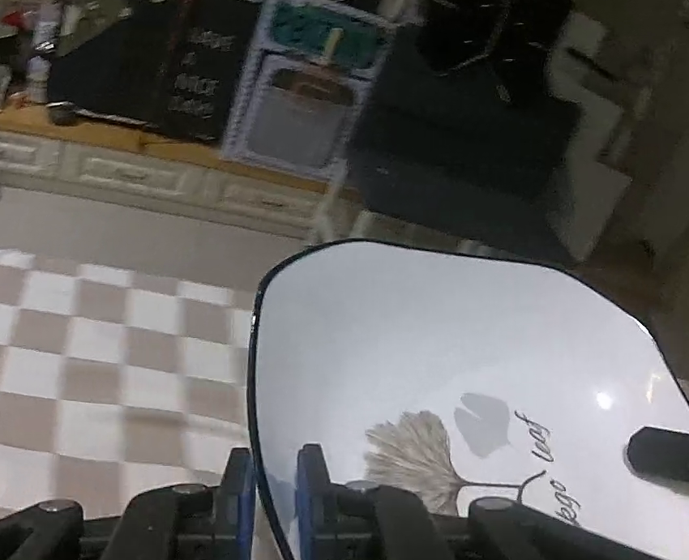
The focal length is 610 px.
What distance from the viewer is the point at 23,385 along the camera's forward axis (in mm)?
316

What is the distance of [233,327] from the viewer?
0.436 meters

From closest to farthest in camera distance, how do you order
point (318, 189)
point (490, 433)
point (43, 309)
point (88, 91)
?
1. point (490, 433)
2. point (43, 309)
3. point (88, 91)
4. point (318, 189)

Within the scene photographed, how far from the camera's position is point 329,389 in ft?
0.605

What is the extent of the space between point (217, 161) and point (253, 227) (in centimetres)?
27.1

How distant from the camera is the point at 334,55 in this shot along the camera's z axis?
1766 millimetres

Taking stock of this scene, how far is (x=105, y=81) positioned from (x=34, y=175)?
0.378 m

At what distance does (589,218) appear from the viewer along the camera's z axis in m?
2.313

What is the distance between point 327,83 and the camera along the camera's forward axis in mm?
1807

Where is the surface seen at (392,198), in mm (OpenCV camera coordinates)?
(139, -231, 1719)

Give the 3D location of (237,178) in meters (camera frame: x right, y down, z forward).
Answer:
(-0.341, -0.330, 1.929)

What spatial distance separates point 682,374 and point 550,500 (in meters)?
2.822

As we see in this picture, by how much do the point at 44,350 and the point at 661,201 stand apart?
3.013 m

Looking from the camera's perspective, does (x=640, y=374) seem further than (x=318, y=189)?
No

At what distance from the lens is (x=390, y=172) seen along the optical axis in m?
1.817

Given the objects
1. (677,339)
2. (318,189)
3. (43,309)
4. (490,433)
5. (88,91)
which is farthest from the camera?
(677,339)

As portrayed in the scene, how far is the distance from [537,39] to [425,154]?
0.546 meters

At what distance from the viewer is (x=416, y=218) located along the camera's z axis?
170.4 cm

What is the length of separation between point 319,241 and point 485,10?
936 millimetres

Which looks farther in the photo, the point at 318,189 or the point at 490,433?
the point at 318,189

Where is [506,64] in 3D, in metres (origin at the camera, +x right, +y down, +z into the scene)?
(0.528, -0.691, 1.816)

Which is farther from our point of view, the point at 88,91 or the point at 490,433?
the point at 88,91

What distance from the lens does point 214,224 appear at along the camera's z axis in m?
2.004
